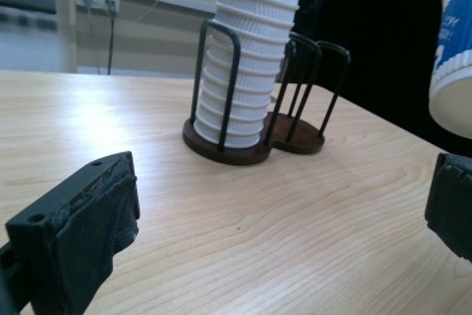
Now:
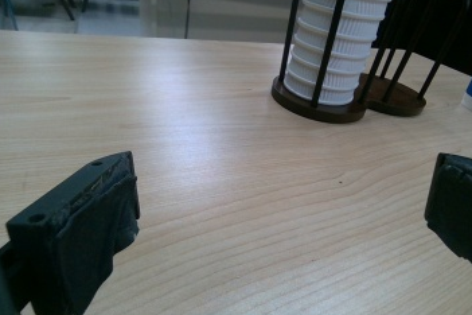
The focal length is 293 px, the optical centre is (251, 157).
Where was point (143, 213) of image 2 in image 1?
hidden
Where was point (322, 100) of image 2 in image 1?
[228, 143]
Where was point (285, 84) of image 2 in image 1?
[195, 127]
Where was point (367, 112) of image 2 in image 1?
[273, 152]
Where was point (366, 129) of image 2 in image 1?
[269, 170]
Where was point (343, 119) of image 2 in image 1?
[249, 161]
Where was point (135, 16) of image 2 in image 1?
[53, 32]
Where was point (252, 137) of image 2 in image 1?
[156, 187]
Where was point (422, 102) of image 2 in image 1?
[322, 140]
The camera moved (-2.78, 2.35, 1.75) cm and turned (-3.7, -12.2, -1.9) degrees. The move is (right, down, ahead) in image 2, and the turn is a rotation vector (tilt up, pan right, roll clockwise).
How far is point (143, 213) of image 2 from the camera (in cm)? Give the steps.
Match in image 1: hidden, so can't triangulate
Depth ≈ 16.2 cm
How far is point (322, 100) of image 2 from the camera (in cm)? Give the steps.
Match in image 1: (228, 143)
Lens distortion: small
Corrected for the turn = (228, 143) rotated by (3.7, 12.2, 1.9) degrees = (292, 124)
Parallax in x = 292 - 322 = -30 px
Pixels from centre = 292 - 251 = 41 px
Depth = (focal length · move right - pixels from centre · move ahead) / parallax = (293 · (-2.78) - 41 · 1.75) / (-30) = (-814.54 - 71.75) / (-30) = -886.29 / (-30) = 29.5 cm
